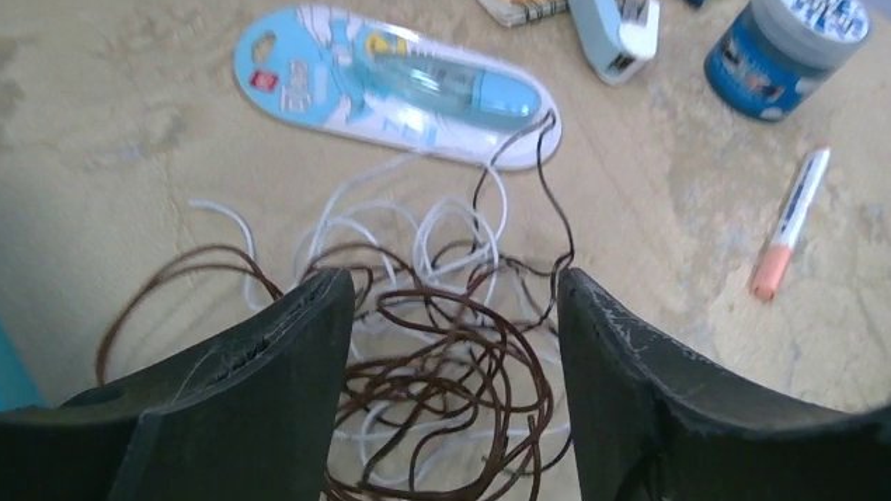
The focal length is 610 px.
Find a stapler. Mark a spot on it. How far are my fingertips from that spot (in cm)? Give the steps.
Where the fingertips would meet: at (452, 283), depth ≈ 14.8 cm
Stapler: at (613, 21), depth ≈ 34.1 cm
Ahead = object depth - fingertip depth = 34.1 - 14.8 = 19.3 cm
Right of the fingertips ≈ 8.1 cm
Down from the fingertips ≈ -11.5 cm
Total distance = √(ahead² + right² + down²) = √(19.3² + 8.1² + (-11.5)²) = 23.9 cm
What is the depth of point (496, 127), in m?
0.308
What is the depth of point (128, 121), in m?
0.263
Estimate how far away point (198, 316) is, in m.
0.229
